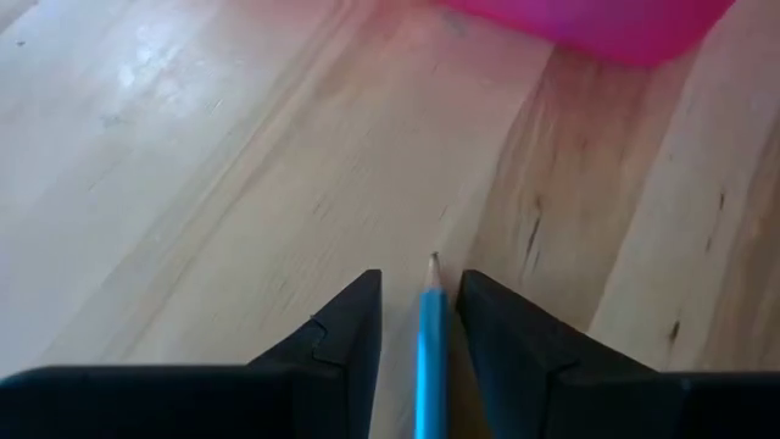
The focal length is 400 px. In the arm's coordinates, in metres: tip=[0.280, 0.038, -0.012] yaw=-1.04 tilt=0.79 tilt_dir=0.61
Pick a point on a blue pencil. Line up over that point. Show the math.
Blue pencil: pixel (429, 348)
Where the gripper would land: (429, 291)
Error right in the image ≈ -0.001 m
Error up in the image ≈ -0.016 m
Image right, in the arm's axes = (cos(yaw), sin(yaw)) = (cos(-1.04), sin(-1.04)) = (0.506, -0.862)
Image up, in the arm's axes = (-sin(yaw), cos(yaw)) = (0.862, 0.506)
Move = error right * image right + error up * image up = -0.001 * (0.506, -0.862) + (-0.016) * (0.862, 0.506) = (-0.014, -0.007) m
Target = tip + move = (0.280, 0.038) + (-0.014, -0.007) = (0.266, 0.031) m
Distance to move = sqrt((-0.014)^2 + (-0.007)^2) = 0.016 m
Lined up to begin with (within 0.02 m)? 0.016 < 0.02, so yes
